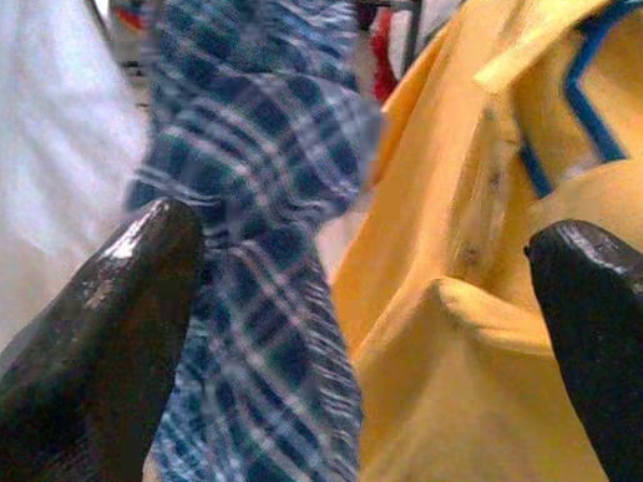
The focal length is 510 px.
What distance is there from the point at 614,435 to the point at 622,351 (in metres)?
0.014

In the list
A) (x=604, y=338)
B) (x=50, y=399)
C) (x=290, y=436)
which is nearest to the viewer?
(x=50, y=399)

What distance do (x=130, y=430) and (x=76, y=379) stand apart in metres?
0.017

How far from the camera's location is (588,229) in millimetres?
88

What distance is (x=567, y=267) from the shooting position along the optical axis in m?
0.087

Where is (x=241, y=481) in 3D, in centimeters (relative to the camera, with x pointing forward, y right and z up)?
(16.2, -2.5, -7.5)

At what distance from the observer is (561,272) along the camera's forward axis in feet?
0.292

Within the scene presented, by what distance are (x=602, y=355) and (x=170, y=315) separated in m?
0.069

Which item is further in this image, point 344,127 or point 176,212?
point 344,127

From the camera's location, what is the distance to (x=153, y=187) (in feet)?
0.562

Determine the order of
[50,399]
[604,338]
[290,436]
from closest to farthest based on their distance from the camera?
[50,399]
[604,338]
[290,436]

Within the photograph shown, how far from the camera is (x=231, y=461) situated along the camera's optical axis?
0.164m

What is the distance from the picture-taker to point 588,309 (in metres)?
0.082

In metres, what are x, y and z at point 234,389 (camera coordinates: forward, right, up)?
(0.161, -0.027, -0.047)

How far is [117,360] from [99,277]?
0.012 meters

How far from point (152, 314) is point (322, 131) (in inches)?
4.22

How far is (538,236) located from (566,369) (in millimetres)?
25

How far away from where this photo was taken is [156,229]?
80mm

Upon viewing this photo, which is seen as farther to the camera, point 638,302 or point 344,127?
point 344,127

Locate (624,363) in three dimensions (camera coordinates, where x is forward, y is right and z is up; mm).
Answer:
(75, 45, -18)

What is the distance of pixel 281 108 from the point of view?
0.168 metres

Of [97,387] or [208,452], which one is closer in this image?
[97,387]

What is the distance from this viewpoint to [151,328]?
2.90 inches
